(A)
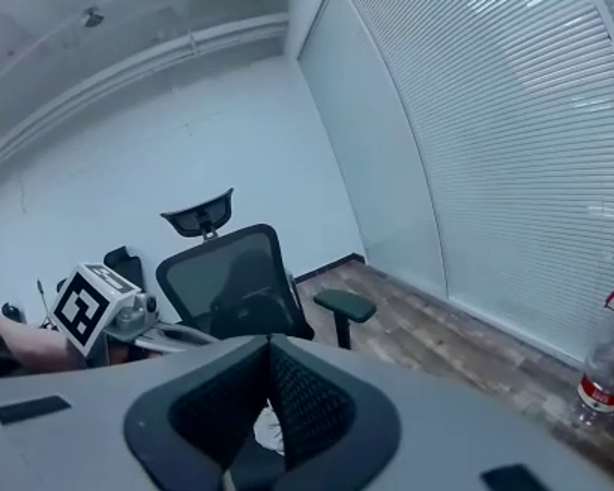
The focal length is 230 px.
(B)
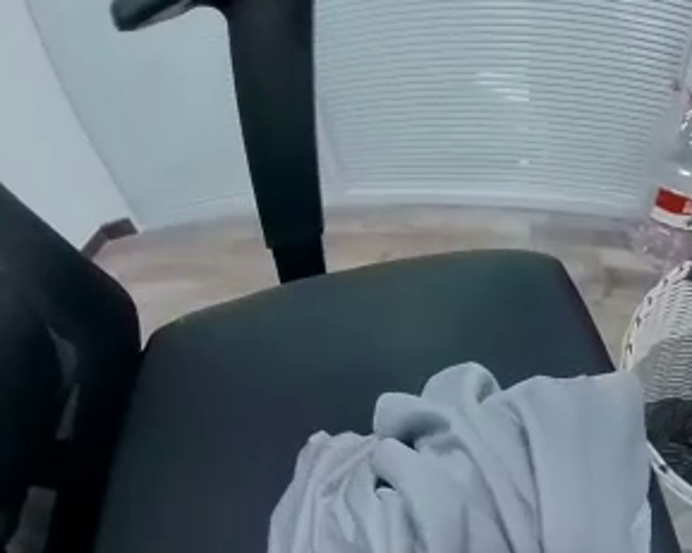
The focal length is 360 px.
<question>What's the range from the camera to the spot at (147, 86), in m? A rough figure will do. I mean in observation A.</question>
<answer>1.8</answer>
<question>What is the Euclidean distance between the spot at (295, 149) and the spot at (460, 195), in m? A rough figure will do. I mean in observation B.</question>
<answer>1.1</answer>
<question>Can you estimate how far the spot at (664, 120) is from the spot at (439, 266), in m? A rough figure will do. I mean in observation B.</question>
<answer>1.0</answer>
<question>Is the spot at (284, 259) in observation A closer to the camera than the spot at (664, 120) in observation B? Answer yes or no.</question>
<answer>No</answer>
